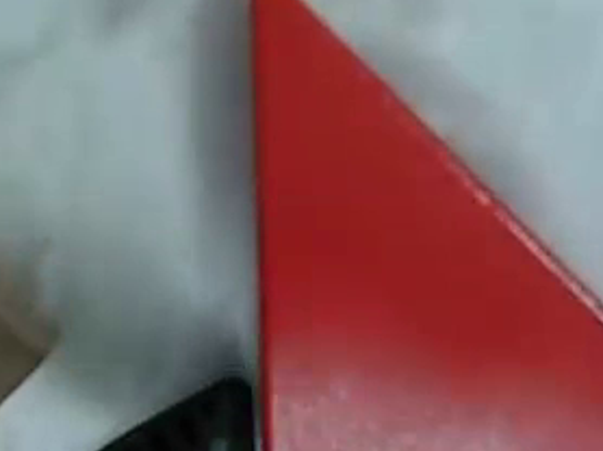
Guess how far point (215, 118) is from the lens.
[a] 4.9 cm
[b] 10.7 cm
[b]

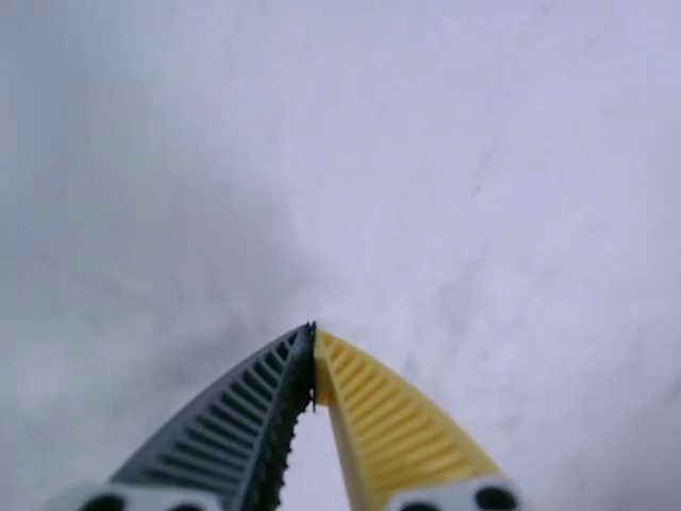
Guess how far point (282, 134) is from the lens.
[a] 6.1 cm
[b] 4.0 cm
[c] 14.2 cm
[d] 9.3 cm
[c]

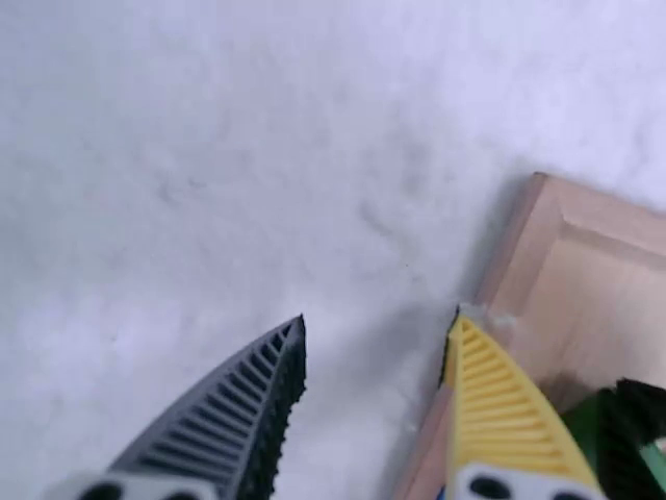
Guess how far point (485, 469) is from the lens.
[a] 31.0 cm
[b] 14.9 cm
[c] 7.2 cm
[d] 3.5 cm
[c]

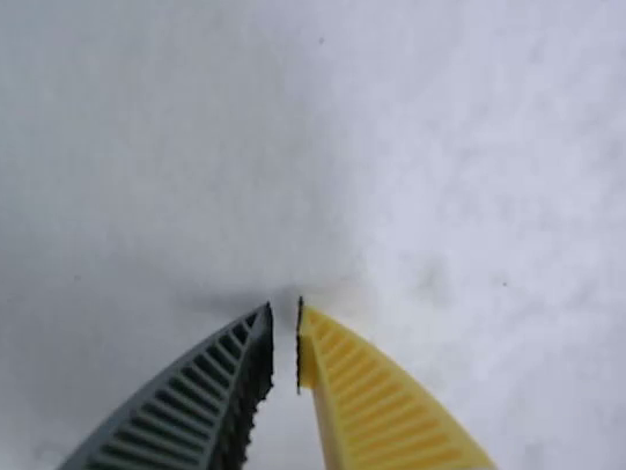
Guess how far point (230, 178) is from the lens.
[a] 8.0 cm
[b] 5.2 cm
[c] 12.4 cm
[c]

